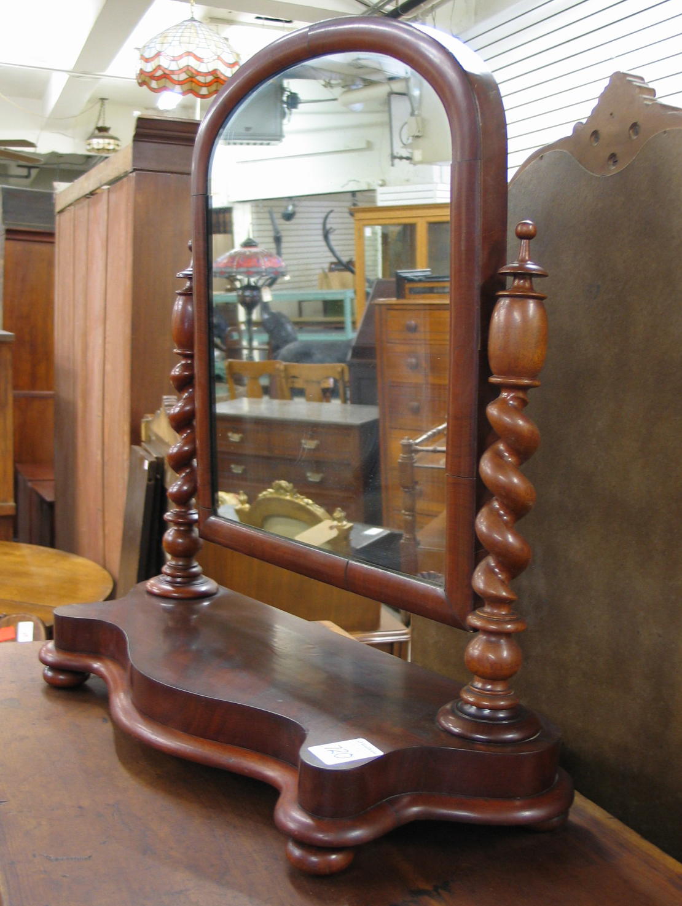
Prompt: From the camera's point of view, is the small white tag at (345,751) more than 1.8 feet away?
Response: Yes

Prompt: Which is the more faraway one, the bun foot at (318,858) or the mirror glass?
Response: The mirror glass

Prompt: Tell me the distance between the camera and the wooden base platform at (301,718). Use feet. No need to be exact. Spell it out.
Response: Four feet

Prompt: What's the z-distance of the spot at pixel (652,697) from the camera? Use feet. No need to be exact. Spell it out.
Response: Four feet

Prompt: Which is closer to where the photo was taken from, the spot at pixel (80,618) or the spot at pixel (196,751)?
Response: The spot at pixel (196,751)

